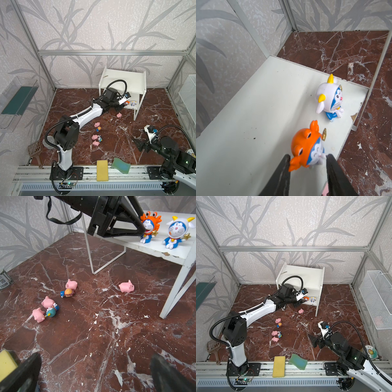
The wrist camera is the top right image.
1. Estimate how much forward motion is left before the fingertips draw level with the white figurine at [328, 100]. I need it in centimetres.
around 2.9 centimetres
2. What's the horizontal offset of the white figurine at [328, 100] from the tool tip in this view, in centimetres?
2.0 centimetres to the right
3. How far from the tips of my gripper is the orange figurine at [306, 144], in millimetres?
around 19 millimetres
